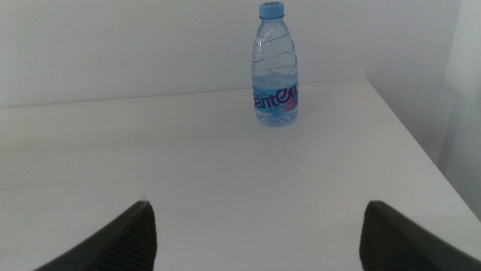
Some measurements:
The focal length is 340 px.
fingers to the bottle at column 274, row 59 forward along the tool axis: 13.9 in
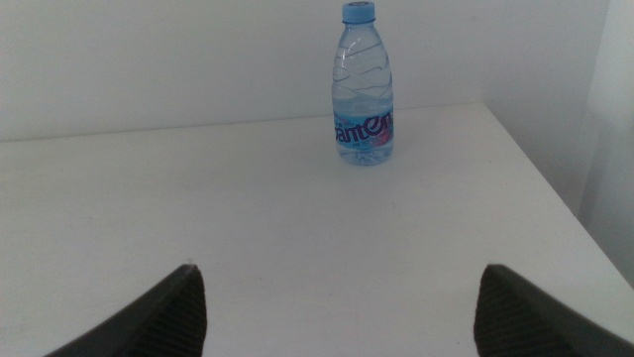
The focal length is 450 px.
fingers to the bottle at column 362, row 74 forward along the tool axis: 13.8 in
